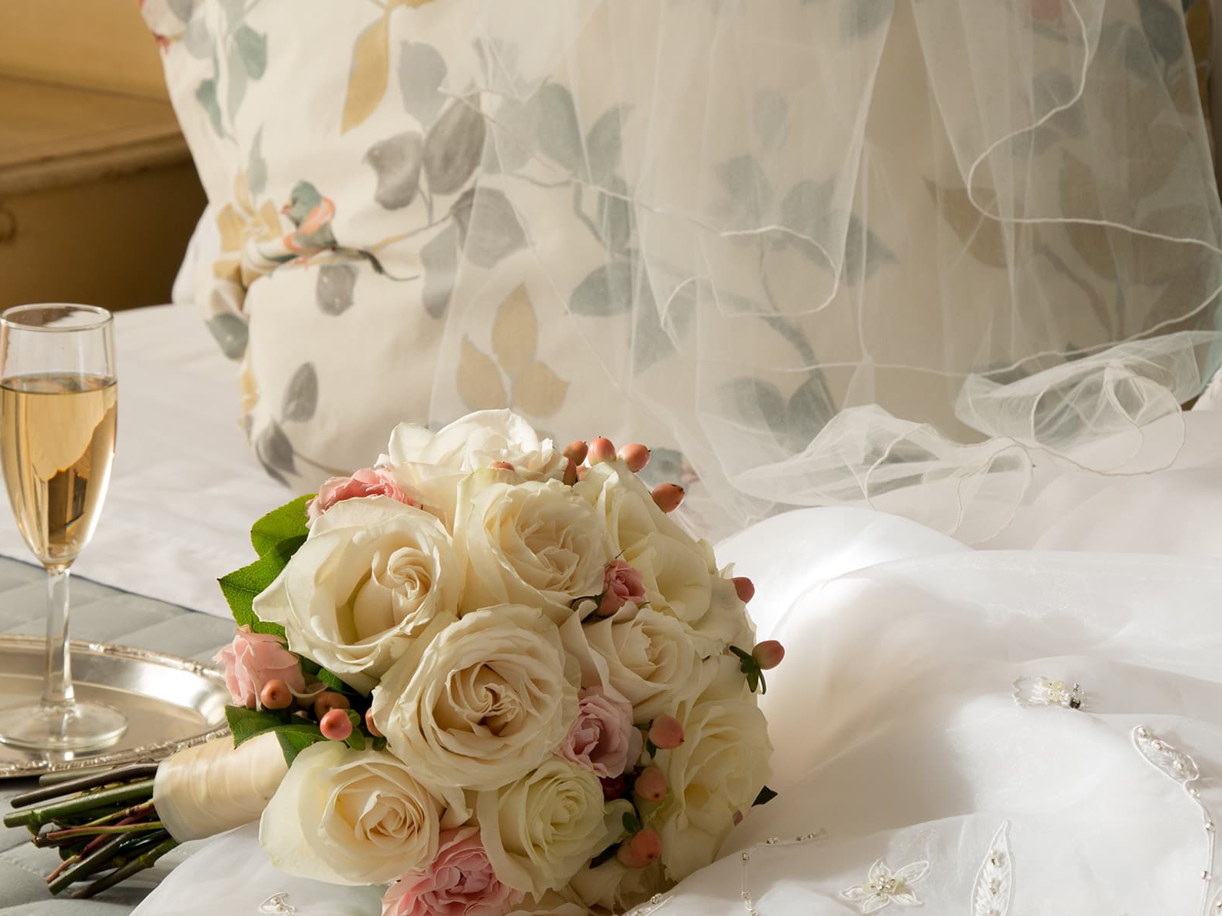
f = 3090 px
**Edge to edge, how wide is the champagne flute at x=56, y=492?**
0.05 m.

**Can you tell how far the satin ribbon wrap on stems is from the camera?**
1.33 m.

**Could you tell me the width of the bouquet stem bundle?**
0.05 m.

